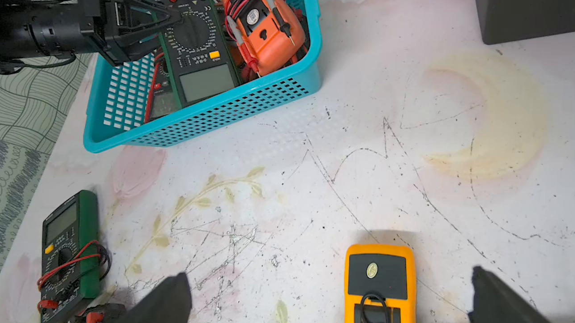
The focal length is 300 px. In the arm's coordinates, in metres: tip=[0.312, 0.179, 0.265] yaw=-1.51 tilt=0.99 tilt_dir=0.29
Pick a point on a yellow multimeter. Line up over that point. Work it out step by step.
Yellow multimeter: pixel (380, 265)
Where the gripper would land: (403, 289)
Gap right in the image ≈ -0.020 m
Gap up in the image ≈ 0.020 m
Image right, in the arm's axes = (cos(yaw), sin(yaw)) = (cos(-1.51), sin(-1.51)) = (0.061, -0.998)
Image up, in the arm's axes = (-sin(yaw), cos(yaw)) = (0.998, 0.061)
Move = gap right × image right + gap up × image up = -0.020 × (0.061, -0.998) + 0.020 × (0.998, 0.061) = (0.019, 0.021) m
Goal = tip + move = (0.312, 0.179) + (0.019, 0.021) = (0.331, 0.200) m
Distance to move = √(0.019² + 0.021²) = 0.028 m
Lined up to begin with (within 0.02 m)? 0.028 ≥ 0.02, so no
